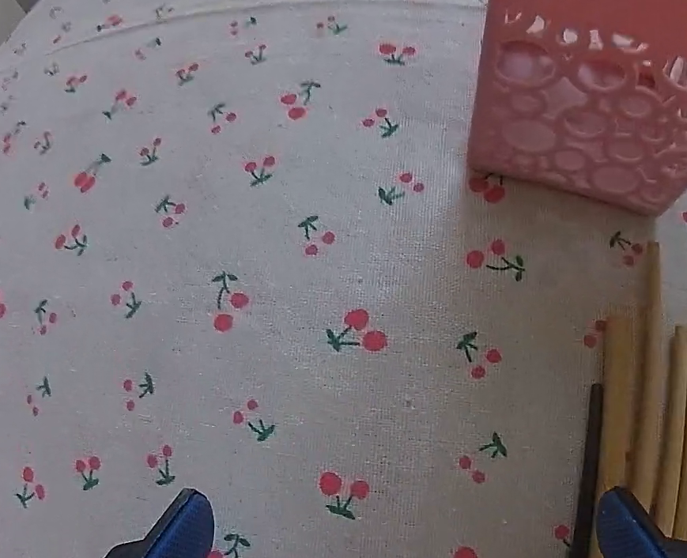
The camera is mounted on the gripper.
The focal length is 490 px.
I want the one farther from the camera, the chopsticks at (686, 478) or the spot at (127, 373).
the spot at (127, 373)
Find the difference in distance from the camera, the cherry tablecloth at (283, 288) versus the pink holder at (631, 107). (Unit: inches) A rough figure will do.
around 2 in
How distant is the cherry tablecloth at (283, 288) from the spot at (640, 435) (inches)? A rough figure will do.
around 5 in
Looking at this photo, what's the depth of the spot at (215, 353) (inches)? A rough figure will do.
around 6 in
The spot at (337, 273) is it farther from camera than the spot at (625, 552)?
yep
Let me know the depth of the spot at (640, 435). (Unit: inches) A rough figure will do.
around 5 in
